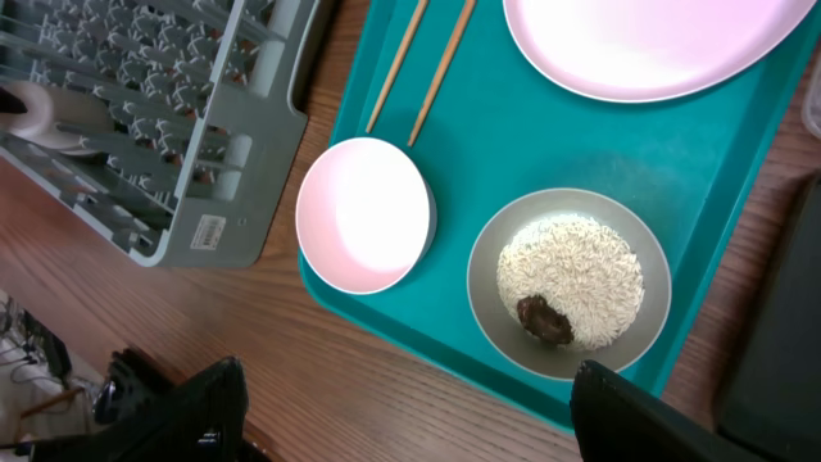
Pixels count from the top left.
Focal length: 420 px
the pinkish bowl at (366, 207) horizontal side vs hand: left
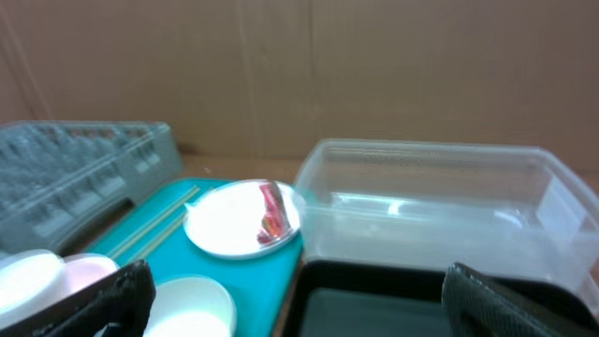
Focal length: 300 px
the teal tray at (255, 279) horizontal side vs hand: left
